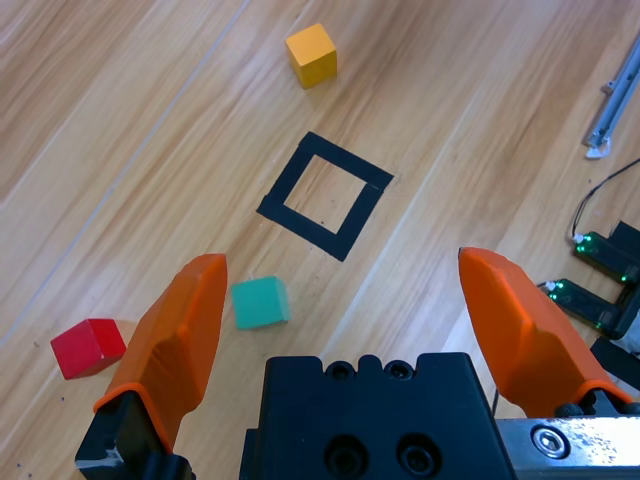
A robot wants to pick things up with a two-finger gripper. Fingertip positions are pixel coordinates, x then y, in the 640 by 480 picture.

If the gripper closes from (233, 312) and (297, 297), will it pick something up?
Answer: Yes

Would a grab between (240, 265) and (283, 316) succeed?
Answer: No

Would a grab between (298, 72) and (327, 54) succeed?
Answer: No

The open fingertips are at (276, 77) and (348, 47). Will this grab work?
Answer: Yes

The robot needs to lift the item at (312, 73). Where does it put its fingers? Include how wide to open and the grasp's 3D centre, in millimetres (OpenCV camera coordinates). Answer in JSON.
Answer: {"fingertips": [[286, 77], [338, 50]], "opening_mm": 63, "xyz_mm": [-7, -193, 421]}

